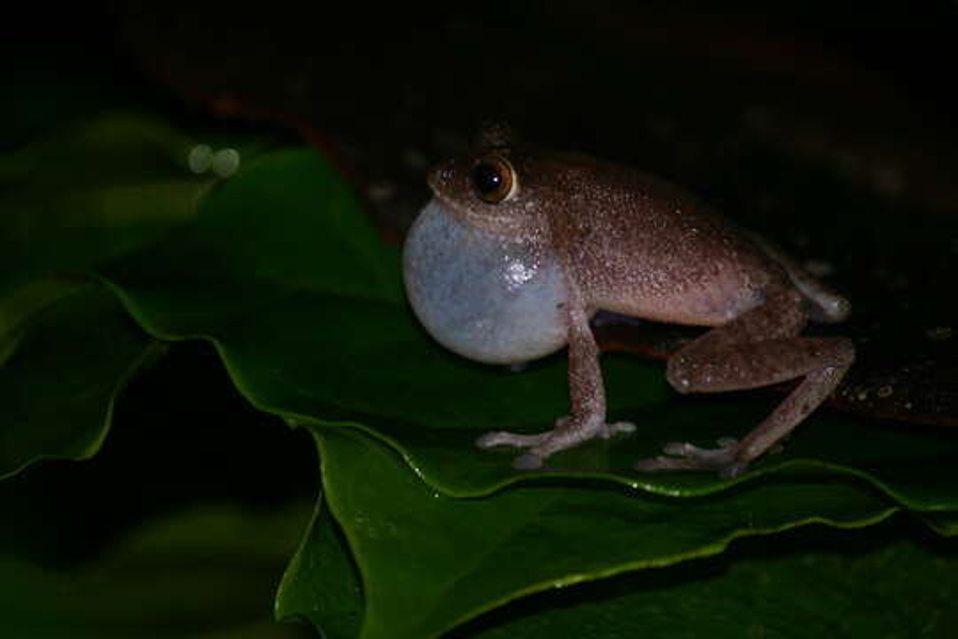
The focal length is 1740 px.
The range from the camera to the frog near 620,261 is 4 inches.
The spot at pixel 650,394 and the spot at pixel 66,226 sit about 2 inches from each other.
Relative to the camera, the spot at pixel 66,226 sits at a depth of 5 inches.
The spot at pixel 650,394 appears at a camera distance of 4 inches.
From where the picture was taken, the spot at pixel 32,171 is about 5 inches away.
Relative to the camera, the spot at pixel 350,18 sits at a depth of 6 inches.
